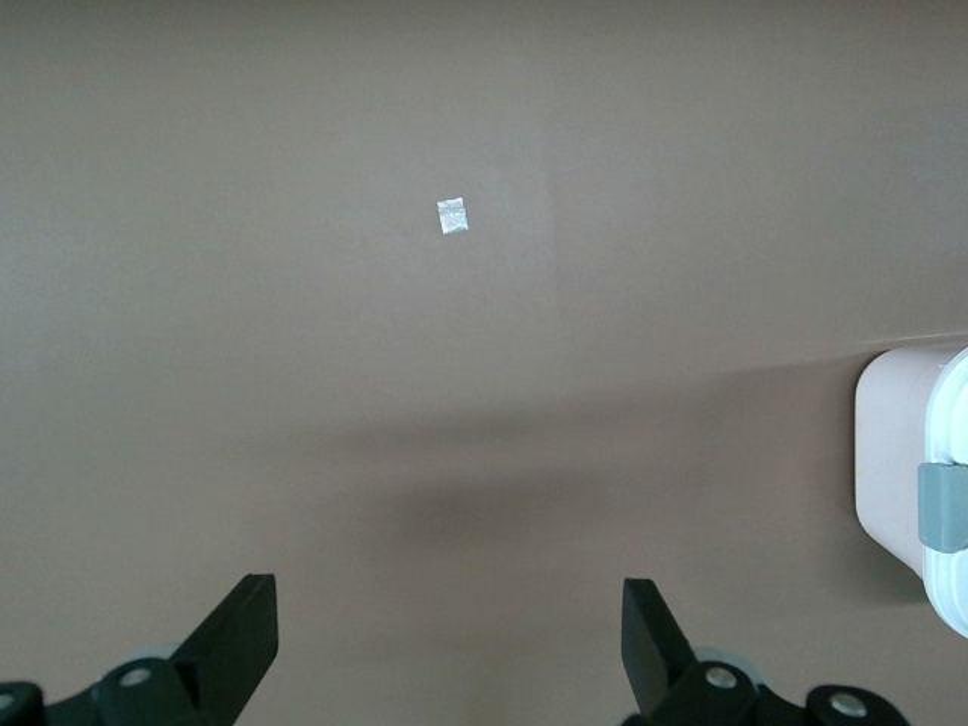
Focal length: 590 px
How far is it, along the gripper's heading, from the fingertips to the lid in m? I'd say 0.25 m.
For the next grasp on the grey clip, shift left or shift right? Right!
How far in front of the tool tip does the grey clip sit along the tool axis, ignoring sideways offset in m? Close to 0.25 m.
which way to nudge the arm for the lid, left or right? Right, as far as I can tell.
